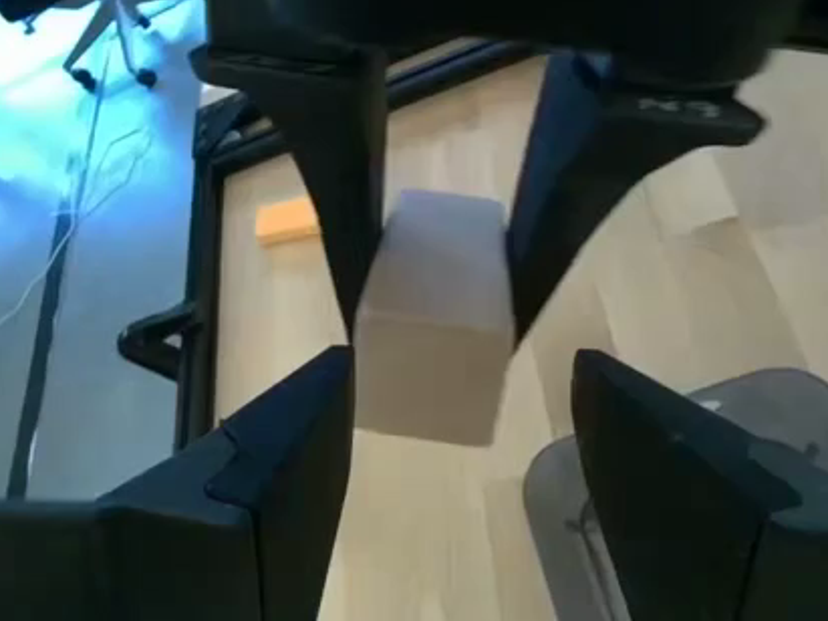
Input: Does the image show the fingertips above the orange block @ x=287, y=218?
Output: No.
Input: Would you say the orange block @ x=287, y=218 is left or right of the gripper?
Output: Hmm, left.
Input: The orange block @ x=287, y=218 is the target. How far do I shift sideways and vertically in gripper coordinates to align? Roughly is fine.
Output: It's 4 inches left and 4 inches down.
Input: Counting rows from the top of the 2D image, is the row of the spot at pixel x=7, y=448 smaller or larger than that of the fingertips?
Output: The row number is larger for the spot at pixel x=7, y=448.
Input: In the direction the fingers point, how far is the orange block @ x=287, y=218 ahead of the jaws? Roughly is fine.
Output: 16 inches ahead.
